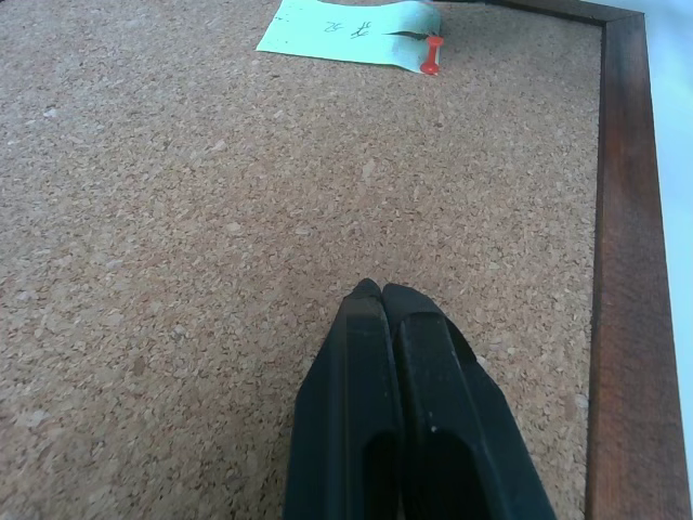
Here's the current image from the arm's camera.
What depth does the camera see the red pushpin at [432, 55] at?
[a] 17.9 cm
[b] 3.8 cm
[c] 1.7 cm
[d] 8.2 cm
[a] 17.9 cm
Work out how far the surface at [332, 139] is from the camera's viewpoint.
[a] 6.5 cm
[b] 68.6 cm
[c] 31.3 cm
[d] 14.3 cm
[d] 14.3 cm
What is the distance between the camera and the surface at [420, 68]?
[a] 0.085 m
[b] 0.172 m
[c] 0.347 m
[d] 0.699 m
[b] 0.172 m
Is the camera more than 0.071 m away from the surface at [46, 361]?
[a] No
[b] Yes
[b] Yes
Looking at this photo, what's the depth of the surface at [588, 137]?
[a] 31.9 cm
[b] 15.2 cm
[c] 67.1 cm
[b] 15.2 cm
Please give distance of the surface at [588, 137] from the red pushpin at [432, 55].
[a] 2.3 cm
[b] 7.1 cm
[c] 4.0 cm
[b] 7.1 cm
